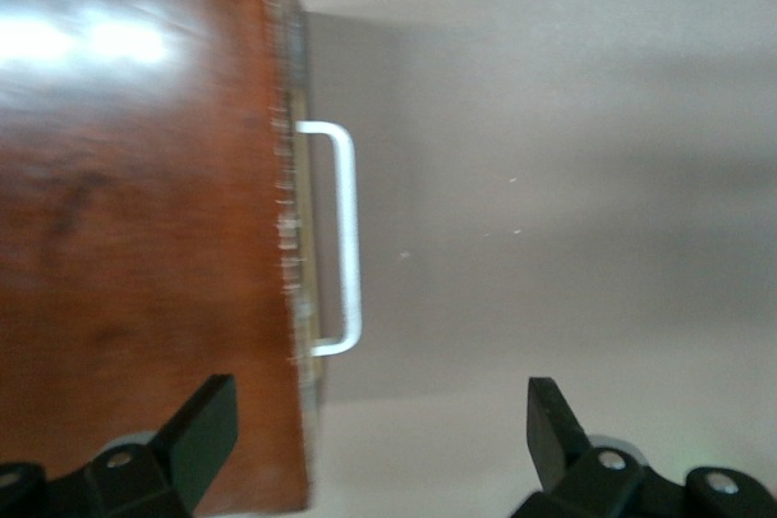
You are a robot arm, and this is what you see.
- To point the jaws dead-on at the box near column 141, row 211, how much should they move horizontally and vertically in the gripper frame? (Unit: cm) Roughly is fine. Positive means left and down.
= (14, -6)
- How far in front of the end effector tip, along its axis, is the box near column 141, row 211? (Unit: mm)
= 109
